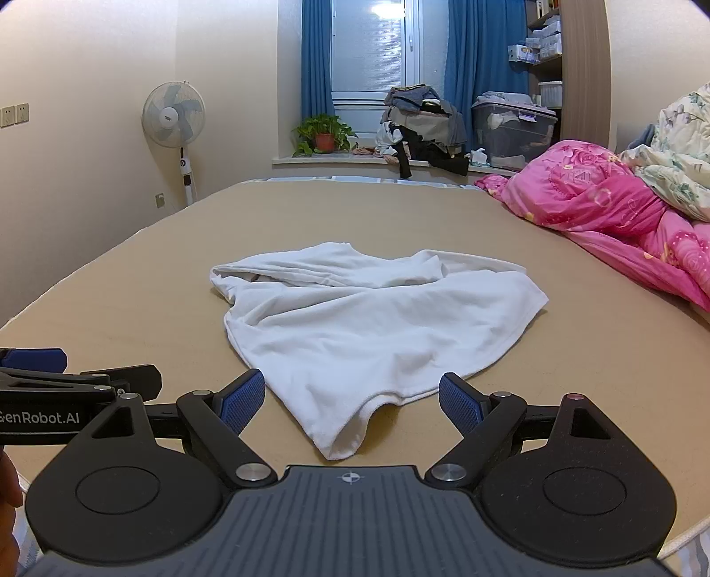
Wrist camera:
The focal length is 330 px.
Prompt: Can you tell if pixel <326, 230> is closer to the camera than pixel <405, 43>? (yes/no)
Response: yes

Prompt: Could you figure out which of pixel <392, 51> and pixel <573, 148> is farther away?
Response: It would be pixel <392, 51>.

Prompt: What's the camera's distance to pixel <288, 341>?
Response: 39.5 cm or so.

